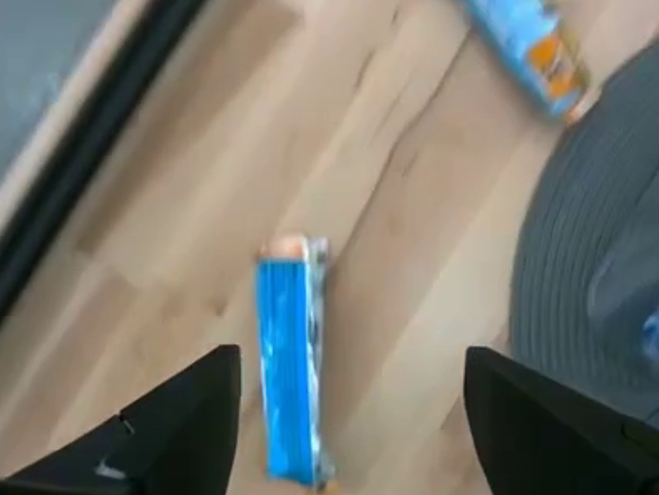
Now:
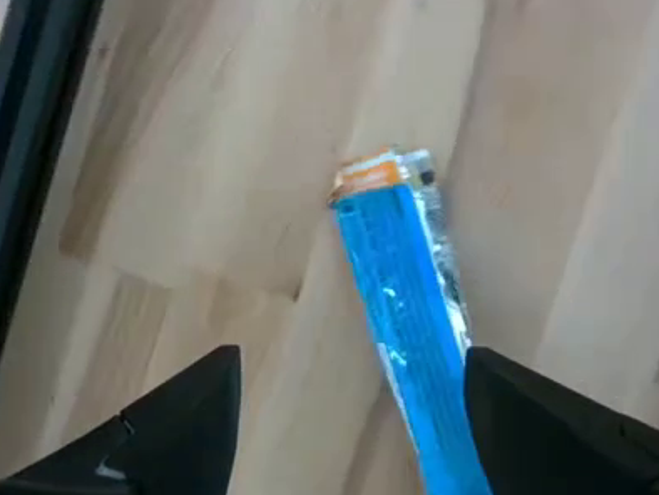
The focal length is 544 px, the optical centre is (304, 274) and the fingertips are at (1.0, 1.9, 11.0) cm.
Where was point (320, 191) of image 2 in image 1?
[253, 248]
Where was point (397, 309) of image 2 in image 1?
[277, 338]
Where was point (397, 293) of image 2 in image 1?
[279, 328]
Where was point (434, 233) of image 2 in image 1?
[312, 296]
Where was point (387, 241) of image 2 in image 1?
[282, 294]
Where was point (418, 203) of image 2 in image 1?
[307, 276]
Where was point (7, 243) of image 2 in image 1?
[42, 236]
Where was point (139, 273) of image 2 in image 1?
[122, 273]
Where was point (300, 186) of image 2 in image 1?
[242, 241]
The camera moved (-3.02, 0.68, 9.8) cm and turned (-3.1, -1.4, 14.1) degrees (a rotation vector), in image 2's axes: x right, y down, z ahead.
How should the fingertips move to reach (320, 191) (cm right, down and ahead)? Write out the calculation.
Same point in image 1: (253, 248)
Lens distortion: small
Corrected for the turn = (253, 248) rotated by (3.1, 1.4, -14.1) degrees = (258, 230)
Shift in x = 258 − 320 = -62 px
Pixels from centre = 258 − 304 = -46 px
Depth = (focal length × move right − pixels from centre × move ahead) / shift = (544 × (-3.02) − (-46) × 9.8) / (-62) = (-1642.88 − (-450.8)) / (-62) = -1192.08 / (-62) = 19.2 cm
Right of the camera = (x − centre x) × depth / focal length = (320 − 304) × 19.2 / 544 = 0.6 cm
Down from the camera = (y − centre y) × depth / focal length = (191 − 274) × 19.2 / 544 = -2.9 cm
Offset = (right, down, depth) − fingertips = (0.6, -2.9, 19.2) − (1.0, 1.9, 11.0) = (-0.4, -4.8, 8.2) cm
Would closing now pinch that exact spot? no
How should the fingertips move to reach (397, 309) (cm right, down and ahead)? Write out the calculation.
Same point in image 1: (277, 338)
Lens distortion: small
Corrected for the turn = (277, 338) rotated by (3.1, 1.4, -14.1) degrees = (303, 312)
Shift in x = 303 − 397 = -94 px
Pixels from centre = 303 − 304 = -1 px
Depth = (focal length × move right − pixels from centre × move ahead) / shift = (544 × (-3.02) − (-1) × 9.8) / (-94) = (-1642.88 − (-9.8)) / (-94) = -1633.08 / (-94) = 17.4 cm
Right of the camera = (x − centre x) × depth / focal length = (397 − 304) × 17.4 / 544 = 3.0 cm
Down from the camera = (y − centre y) × depth / focal length = (309 − 274) × 17.4 / 544 = 1.1 cm
Offset = (right, down, depth) − fingertips = (3.0, 1.1, 17.4) − (1.0, 1.9, 11.0) = (2.0, -0.8, 6.4) cm
Would closing now pinch that exact spot? no
